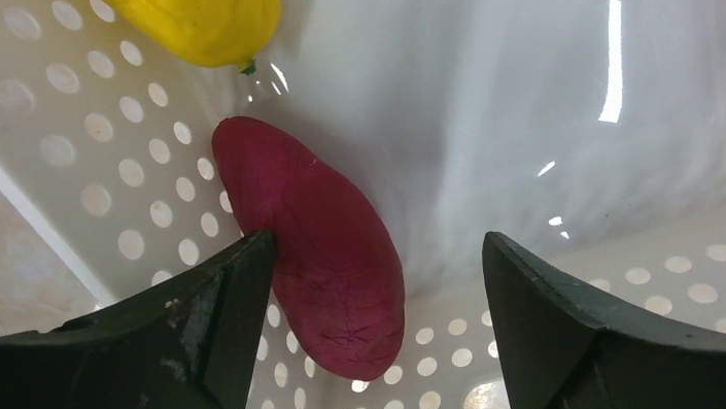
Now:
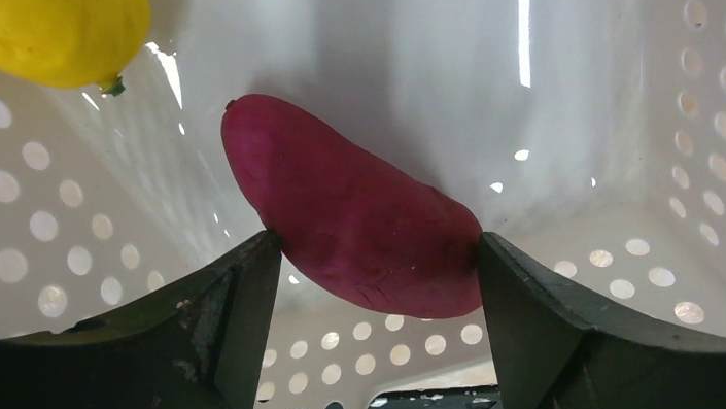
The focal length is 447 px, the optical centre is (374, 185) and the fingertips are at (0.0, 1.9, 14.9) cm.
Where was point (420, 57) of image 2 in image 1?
[495, 70]
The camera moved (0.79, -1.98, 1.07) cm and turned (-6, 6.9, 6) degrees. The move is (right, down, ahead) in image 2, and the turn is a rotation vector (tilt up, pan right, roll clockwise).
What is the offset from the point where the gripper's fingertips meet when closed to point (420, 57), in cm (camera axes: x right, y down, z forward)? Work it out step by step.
In image 1: (495, 70)
Lens distortion: small
Corrected for the turn = (495, 70) rotated by (6, -6.9, -6) degrees = (427, 12)
Shift in y = 12 − 57 = -45 px
Pixels from centre = 12 − 185 = -173 px
Depth = (focal length × move down − pixels from centre × move ahead) ÷ shift = (447 × (-1.98) − (-173) × 1.07) ÷ (-45) = (-885.06 − (-185.11)) ÷ (-45) = -699.95 ÷ (-45) = 15.6 cm
Right of the camera = (x − centre x) × depth ÷ focal length = (420 − 374) × 15.6 ÷ 447 = 1.6 cm
Down from the camera = (y − centre y) × depth ÷ focal length = (57 − 185) × 15.6 ÷ 447 = -4.5 cm
Offset = (right, down, depth) − fingertips = (1.6, -4.5, 15.6) − (0.0, 1.9, 14.9) = (1.6, -6.4, 0.7) cm
Between the fingers? no
